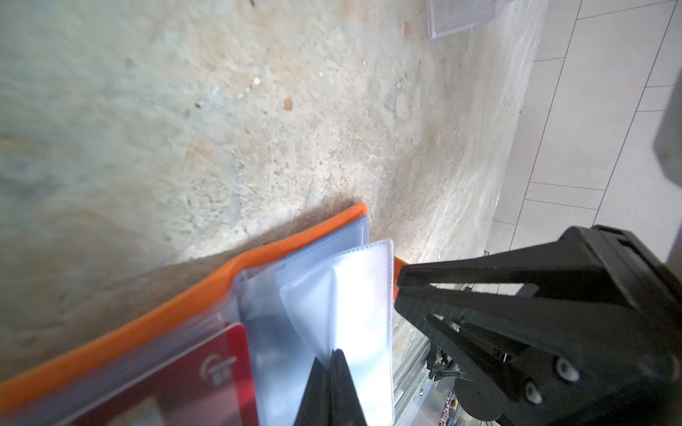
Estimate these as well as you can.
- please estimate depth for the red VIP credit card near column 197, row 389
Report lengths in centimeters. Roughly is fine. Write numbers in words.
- Six centimetres
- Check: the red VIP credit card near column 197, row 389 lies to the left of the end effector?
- Yes
